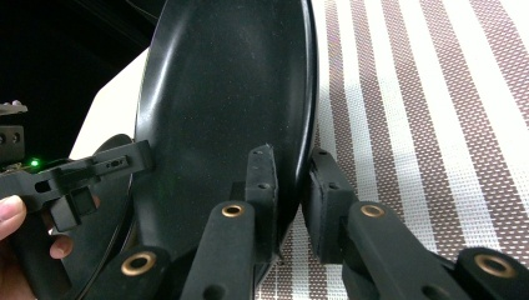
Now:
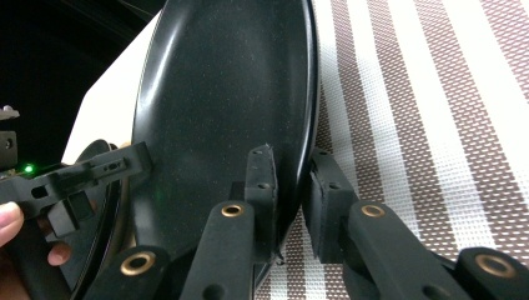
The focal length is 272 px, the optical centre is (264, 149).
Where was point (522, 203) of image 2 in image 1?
[521, 208]
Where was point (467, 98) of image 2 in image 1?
[472, 109]
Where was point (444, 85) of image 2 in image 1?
[450, 96]
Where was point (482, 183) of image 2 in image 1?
[486, 186]
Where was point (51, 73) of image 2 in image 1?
[64, 72]
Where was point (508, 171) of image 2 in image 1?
[509, 177]
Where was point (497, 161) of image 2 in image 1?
[499, 169]
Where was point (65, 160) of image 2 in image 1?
[73, 156]
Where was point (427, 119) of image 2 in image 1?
[432, 127]
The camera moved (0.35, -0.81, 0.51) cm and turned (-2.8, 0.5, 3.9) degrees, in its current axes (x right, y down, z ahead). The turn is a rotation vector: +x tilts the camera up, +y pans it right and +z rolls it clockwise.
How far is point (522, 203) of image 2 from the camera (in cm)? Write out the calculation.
Same point in image 1: (521, 208)
Lens distortion: small
Corrected for the turn = (521, 208) rotated by (2.8, -0.5, -3.9) degrees = (517, 177)
Disparity in y = 177 - 203 = -26 px
Pixels from centre = 177 - 149 = 28 px
Depth = (focal length * move down - pixels from centre * move ahead) / disparity = (272 * (-0.81) - 28 * 0.51) / (-26) = (-220.32 - 14.28) / (-26) = -234.6 / (-26) = 9.0 cm
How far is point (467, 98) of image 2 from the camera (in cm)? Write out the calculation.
Same point in image 1: (472, 109)
Lens distortion: small
Corrected for the turn = (472, 109) rotated by (2.8, -0.5, -3.9) degrees = (467, 82)
Disparity in y = 82 - 98 = -16 px
Pixels from centre = 82 - 149 = -67 px
Depth = (focal length * move down - pixels from centre * move ahead) / disparity = (272 * (-0.81) - (-67) * 0.51) / (-16) = (-220.32 - (-34.17)) / (-16) = -186.15 / (-16) = 11.6 cm
